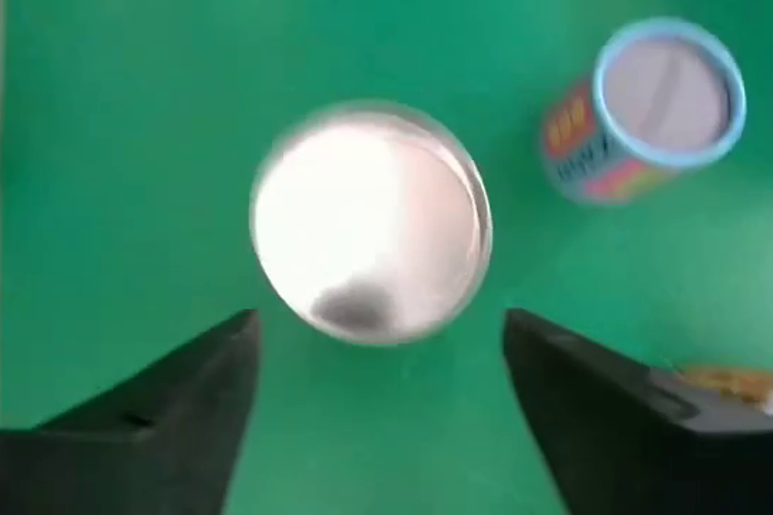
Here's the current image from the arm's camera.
### Suppose a bug flipped the camera feed horizontally. Would the blue-topped can at column 652, row 97 then show up to the right or left of the white-topped can at column 371, row 222?
left

### Suppose the image is a map with north at the bottom. Is the white-topped can at column 371, row 222 north of the blue-topped can at column 652, row 97?
yes

### As the camera sees it, on which side, left or right, is the white-topped can at column 371, row 222 free to be touched without a sideways swipe also catching the blue-topped can at column 652, row 97?
left

